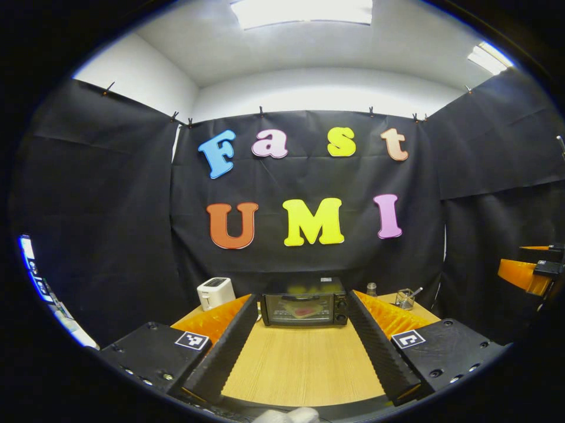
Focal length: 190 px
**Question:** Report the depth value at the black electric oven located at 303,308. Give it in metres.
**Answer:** Somewhere near 0.632 metres.

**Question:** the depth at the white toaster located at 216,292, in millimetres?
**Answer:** Around 734 millimetres.

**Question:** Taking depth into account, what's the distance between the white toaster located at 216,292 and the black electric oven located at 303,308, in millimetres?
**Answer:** My estimate is 388 millimetres.

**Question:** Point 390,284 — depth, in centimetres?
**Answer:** Roughly 91.3 centimetres.

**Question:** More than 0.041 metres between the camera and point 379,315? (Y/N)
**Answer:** Y

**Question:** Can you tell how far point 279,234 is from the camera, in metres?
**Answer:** Roughly 1.040 metres.

